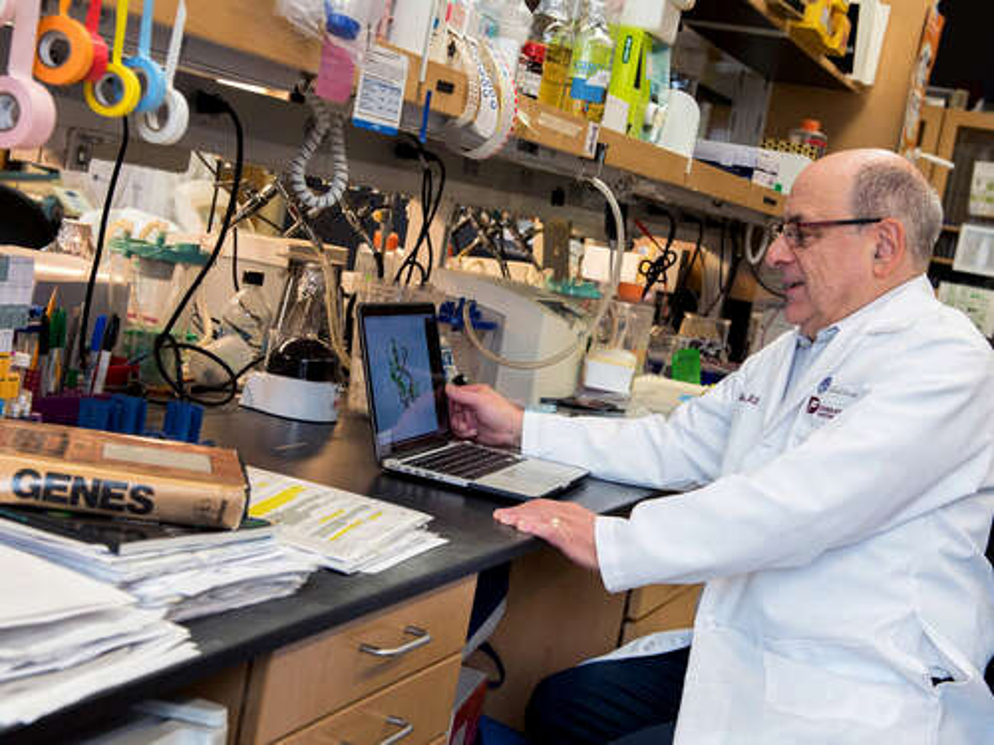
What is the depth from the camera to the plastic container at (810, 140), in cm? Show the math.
Edge pixels: (813, 118), (813, 156)
Actual size across the view: about 12.6 cm
Apparent size = 156 - 118 = 38 px
Focal length: about 1110 px
Depth = focal length * actual size / apparent size = 1110 * 12.6 / 38 = 368.1 cm
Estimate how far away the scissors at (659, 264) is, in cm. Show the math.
Edge pixels: (640, 222), (643, 299)
Actual size across the view: about 26.4 cm
Apparent size = sqrt((643 - 640)^2 + (299 - 222)^2) = 77 px
Depth = focal length * actual size / apparent size = 1110 * 26.4 / 77 = 380.6 cm
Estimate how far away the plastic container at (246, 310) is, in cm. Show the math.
Edge pixels: (258, 272), (247, 344)
Actual size across the view: about 15.6 cm
Apparent size = sqrt((258 - 247)^2 + (344 - 272)^2) = 73 px
Depth = focal length * actual size / apparent size = 1110 * 15.6 / 73 = 237.2 cm
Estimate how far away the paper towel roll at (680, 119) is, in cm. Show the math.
Edge pixels: (687, 93), (673, 152)
Actual size across the view: about 15.2 cm
Apparent size = sqrt((687 - 673)^2 + (152 - 93)^2) = 61 px
Depth = focal length * actual size / apparent size = 1110 * 15.2 / 61 = 276.6 cm
